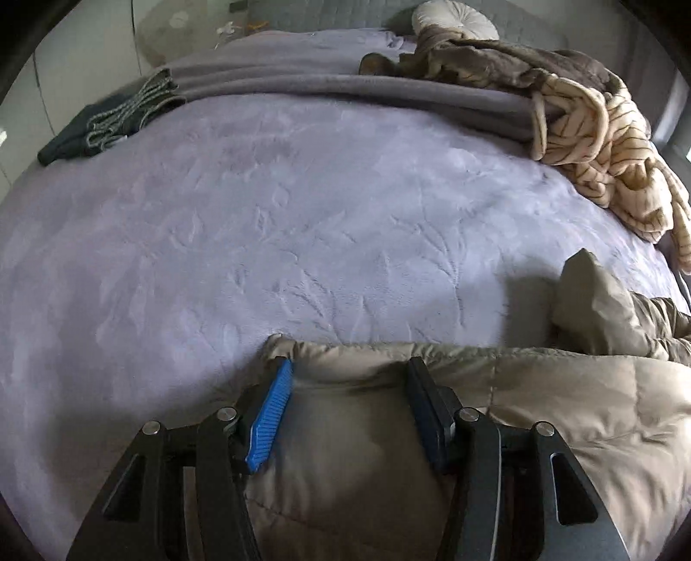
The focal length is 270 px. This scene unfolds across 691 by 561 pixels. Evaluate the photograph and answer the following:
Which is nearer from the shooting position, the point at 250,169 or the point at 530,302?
the point at 530,302

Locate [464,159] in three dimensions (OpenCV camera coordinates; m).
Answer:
(0.120, -0.136, 0.228)

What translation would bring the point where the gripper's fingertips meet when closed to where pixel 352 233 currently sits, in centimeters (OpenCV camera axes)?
(0.4, -6.9, 2.2)

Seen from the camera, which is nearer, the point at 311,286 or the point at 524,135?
the point at 311,286

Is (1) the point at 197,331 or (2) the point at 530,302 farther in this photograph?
(2) the point at 530,302

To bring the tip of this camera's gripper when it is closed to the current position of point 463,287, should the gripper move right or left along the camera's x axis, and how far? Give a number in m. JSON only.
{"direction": "right", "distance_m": 0.066}

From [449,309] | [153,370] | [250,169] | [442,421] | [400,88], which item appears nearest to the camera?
[442,421]

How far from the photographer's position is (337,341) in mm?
118

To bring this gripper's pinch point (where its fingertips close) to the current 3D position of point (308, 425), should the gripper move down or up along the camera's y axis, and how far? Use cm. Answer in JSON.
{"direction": "down", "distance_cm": 2.3}

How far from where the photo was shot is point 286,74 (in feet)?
0.985

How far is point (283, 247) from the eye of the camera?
0.142 meters

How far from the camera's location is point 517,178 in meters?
0.233

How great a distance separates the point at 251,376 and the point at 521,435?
107mm

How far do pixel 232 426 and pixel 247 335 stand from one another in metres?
0.053

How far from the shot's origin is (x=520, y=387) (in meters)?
0.102

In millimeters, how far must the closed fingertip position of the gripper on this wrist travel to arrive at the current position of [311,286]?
42

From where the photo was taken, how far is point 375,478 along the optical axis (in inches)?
3.50

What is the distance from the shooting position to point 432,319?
0.420 feet

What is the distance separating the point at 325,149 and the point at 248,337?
0.168 metres

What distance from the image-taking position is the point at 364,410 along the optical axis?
0.360 feet

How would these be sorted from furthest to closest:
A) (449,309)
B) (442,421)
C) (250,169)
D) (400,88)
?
(400,88), (250,169), (449,309), (442,421)

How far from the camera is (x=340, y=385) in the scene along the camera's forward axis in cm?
11.7

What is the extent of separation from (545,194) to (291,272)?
0.956 ft

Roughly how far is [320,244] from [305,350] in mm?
61

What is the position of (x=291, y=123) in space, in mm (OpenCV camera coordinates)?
(-57, -175, 230)

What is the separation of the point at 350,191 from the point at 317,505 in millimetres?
181

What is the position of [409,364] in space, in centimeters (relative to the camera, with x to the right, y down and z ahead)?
(2.7, 3.0, 10.9)
